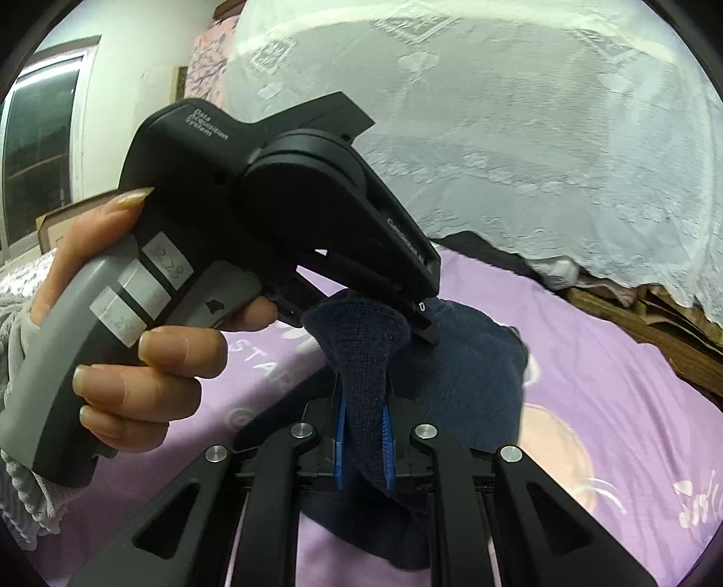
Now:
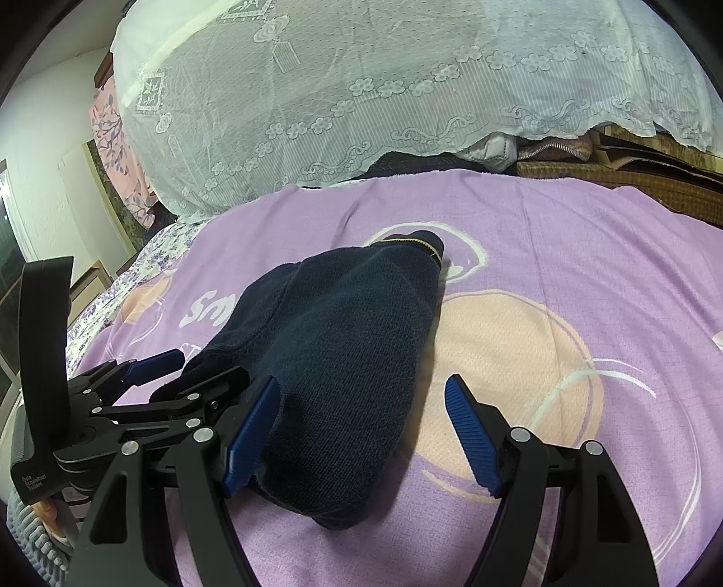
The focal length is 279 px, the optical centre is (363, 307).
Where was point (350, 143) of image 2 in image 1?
[440, 206]
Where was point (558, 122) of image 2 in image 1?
[620, 269]
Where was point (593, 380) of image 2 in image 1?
[591, 494]
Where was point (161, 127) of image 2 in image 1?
[265, 93]
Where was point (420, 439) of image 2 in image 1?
hidden
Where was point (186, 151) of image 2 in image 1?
hidden
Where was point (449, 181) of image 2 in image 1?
[522, 289]
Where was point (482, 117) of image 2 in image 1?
[563, 238]
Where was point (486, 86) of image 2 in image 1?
[579, 213]
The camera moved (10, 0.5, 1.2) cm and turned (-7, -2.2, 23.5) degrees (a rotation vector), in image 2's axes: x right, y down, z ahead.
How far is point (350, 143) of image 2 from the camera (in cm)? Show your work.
In image 1: (440, 206)
Lens distortion: too large to triangulate
Depth by eye: about 51.7 cm
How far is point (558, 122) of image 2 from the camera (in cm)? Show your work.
In image 1: (620, 269)
Lens distortion: too large to triangulate
Depth by eye: about 30.7 cm
